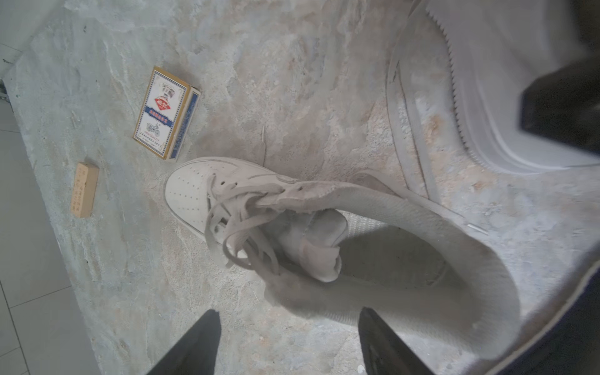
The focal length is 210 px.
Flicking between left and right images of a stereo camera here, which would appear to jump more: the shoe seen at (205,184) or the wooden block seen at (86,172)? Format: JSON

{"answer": "the shoe"}

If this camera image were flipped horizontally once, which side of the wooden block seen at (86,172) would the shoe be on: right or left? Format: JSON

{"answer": "left"}

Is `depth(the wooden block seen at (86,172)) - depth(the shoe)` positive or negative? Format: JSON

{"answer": "positive"}

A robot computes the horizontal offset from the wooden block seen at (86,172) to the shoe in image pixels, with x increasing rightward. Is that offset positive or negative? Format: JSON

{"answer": "positive"}

